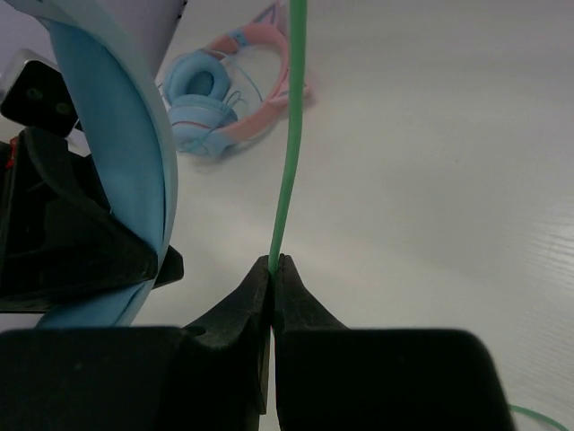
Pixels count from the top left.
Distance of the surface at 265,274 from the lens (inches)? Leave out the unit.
4.7

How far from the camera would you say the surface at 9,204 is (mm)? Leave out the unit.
178

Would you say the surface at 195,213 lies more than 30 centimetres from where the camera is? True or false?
True

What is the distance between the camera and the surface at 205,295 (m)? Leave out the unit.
0.421

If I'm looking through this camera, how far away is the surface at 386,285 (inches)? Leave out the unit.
11.8

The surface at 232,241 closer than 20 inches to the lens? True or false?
True

